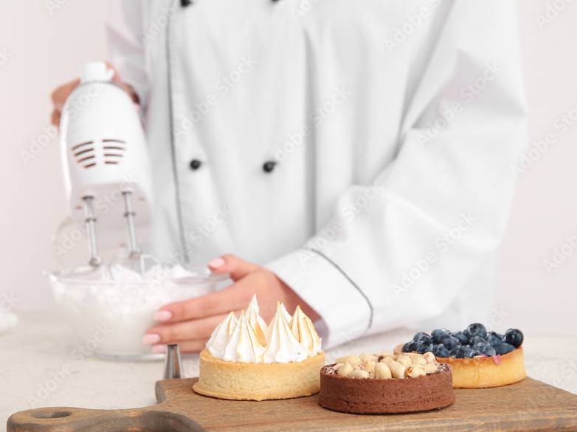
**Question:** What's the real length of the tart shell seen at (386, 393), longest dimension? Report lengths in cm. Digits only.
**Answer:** 9.8

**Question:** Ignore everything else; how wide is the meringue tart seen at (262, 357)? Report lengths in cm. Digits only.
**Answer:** 9.6

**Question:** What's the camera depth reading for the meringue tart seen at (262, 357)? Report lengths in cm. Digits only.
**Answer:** 70.5

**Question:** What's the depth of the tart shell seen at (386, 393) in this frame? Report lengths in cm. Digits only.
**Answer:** 64.8

